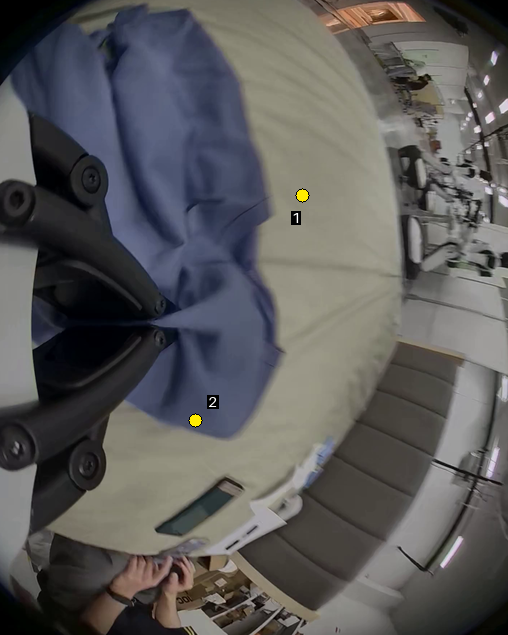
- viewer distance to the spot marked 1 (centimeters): 21.3
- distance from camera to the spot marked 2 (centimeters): 14.8
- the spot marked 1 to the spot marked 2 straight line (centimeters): 25.8
